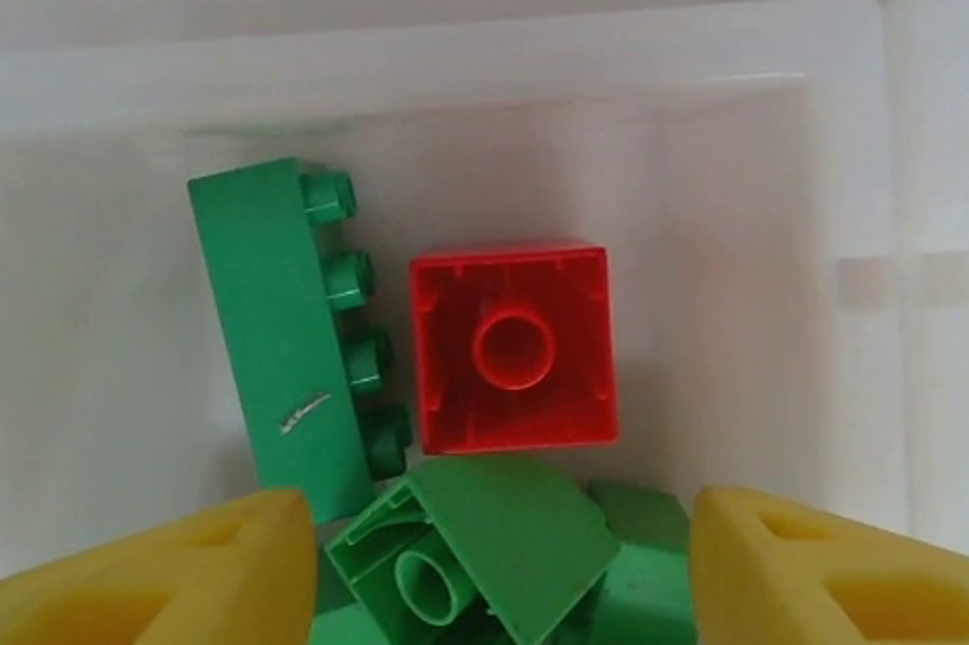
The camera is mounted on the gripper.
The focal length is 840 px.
[request] If something is placed just left of the red lego near x=512, y=318 in the picture, is it on the side of the red lego near x=512, y=318 that faces the green brick near x=288, y=290?
(A) no
(B) yes
[reply] B
[request] A person stands across from the camera looking straight at it. To that person, is the green brick near x=288, y=290 on the right or left side of the red lego near x=512, y=318?
(A) left
(B) right
[reply] B
